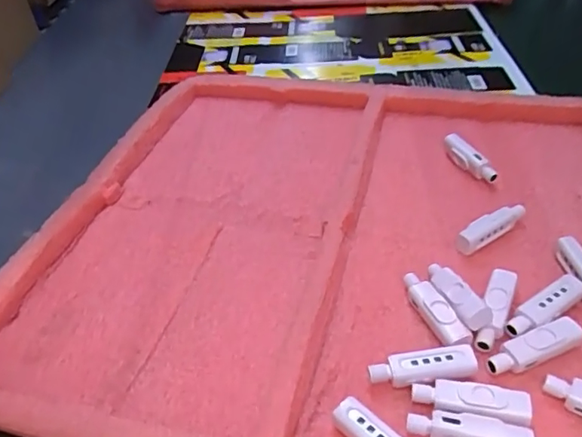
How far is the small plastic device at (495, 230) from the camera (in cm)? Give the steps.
Endpoints: (456, 247), (524, 206)
Actual size ~ 5.4 cm
Apparent size = sqrt((524 - 456)**2 + (247 - 206)**2) = 79 px
Focal length ~ 520 px
Distance = focal length * actual size / apparent size = 520 * 5.4 / 79 = 35.5 cm
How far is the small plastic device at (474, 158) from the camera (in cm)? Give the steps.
Endpoints: (444, 138), (495, 180)
Actual size ~ 5.3 cm
Apparent size = sqrt((495 - 444)**2 + (180 - 138)**2) = 66 px
Distance = focal length * actual size / apparent size = 520 * 5.3 / 66 = 41.8 cm
